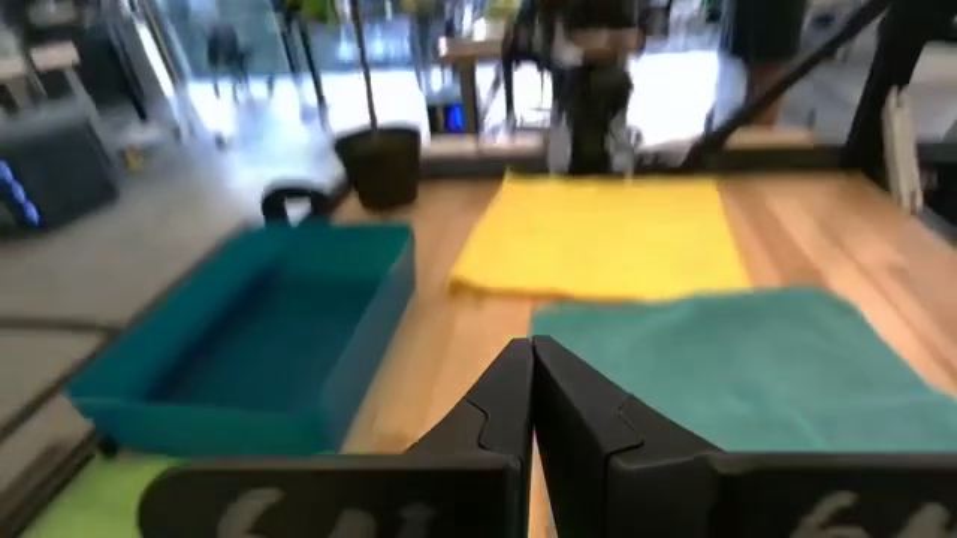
The left/right gap between the gripper fingers and the teal cloth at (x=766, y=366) measures 21.4 cm to the right.
Counting only the direction the gripper points, the teal cloth is ahead of the jaw tips by 23.9 cm.
